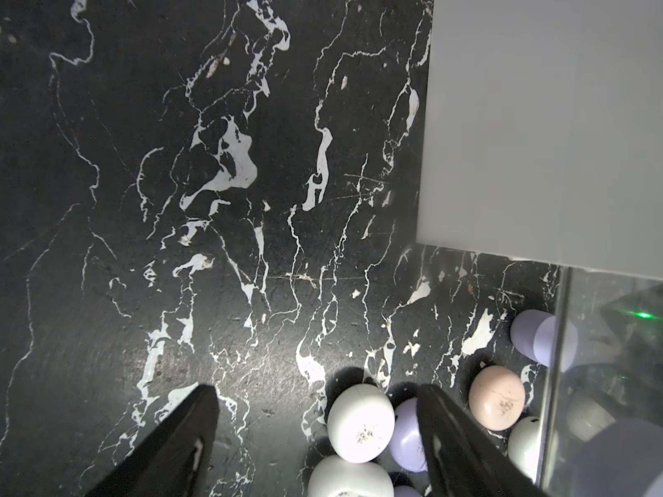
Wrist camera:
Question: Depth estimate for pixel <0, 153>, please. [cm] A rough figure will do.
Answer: 13 cm

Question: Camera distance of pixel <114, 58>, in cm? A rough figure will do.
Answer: 14 cm

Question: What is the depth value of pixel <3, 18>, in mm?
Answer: 125 mm

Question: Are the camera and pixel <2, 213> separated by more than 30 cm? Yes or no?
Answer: No

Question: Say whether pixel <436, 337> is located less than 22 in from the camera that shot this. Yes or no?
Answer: Yes

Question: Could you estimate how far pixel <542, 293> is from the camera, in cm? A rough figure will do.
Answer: 27 cm

